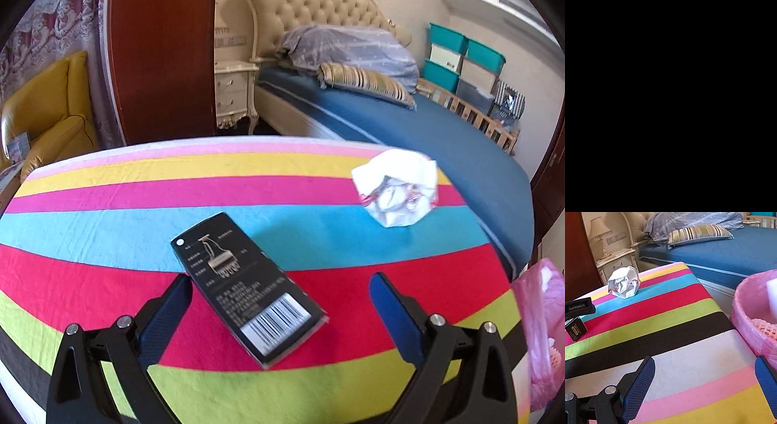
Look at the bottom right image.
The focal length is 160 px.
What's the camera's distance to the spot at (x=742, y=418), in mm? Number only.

109

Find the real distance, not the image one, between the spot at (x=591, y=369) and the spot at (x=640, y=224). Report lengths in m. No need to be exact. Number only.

1.95

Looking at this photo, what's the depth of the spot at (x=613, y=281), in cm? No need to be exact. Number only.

34

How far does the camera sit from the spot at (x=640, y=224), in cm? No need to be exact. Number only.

170

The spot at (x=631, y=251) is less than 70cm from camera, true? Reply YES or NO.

NO.

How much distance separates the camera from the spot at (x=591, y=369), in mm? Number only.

206

